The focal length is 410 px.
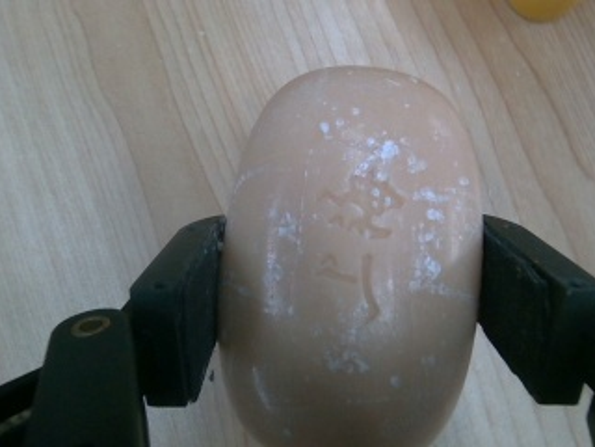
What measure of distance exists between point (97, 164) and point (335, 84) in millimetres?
90

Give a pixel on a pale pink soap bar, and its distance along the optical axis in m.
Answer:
(354,261), 0.073 m

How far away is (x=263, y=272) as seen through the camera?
76 millimetres

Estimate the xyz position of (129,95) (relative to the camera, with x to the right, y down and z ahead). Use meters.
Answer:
(-0.056, -0.042, 0.136)

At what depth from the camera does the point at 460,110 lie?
0.133 meters

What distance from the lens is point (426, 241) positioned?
7.4 centimetres

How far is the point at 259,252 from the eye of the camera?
0.252 ft

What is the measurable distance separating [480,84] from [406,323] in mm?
99

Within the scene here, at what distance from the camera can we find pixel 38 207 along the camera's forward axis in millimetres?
134

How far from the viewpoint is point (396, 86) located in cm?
8.3

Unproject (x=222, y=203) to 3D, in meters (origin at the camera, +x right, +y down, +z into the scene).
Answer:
(-0.024, -0.006, 0.132)

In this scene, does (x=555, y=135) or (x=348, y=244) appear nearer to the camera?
(x=348, y=244)

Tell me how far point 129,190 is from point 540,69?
0.144m

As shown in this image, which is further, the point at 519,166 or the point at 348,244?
the point at 519,166

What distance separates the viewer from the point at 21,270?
132 millimetres

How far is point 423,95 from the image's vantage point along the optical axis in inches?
3.25
